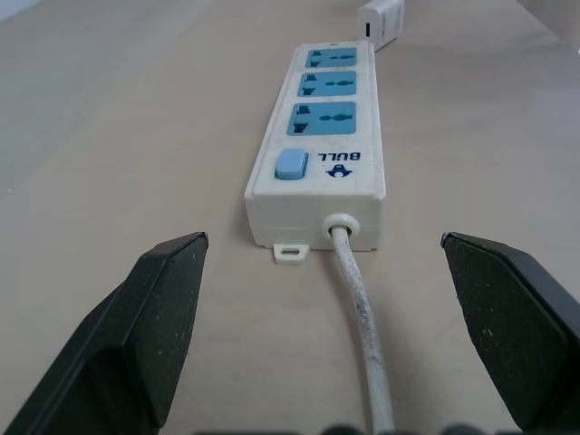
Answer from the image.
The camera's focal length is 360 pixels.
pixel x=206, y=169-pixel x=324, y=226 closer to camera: Pixel x=324, y=226
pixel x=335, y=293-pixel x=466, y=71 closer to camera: Pixel x=335, y=293
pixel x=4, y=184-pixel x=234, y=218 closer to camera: Pixel x=234, y=218
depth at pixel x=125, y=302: 6cm
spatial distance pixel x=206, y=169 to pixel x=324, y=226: 10cm
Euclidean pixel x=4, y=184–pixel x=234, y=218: 16cm
